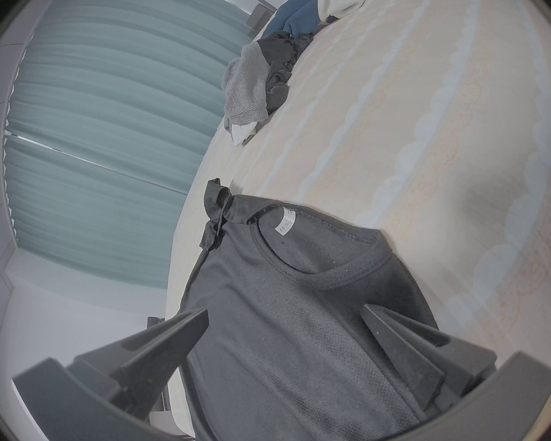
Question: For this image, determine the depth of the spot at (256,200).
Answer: 0.221 m

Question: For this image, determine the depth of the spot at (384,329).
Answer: 0.061 m

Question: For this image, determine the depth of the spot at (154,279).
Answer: 2.117 m

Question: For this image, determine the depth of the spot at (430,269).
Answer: 0.067 m

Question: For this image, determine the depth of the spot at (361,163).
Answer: 0.122 m

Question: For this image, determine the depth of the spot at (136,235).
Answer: 1.642 m

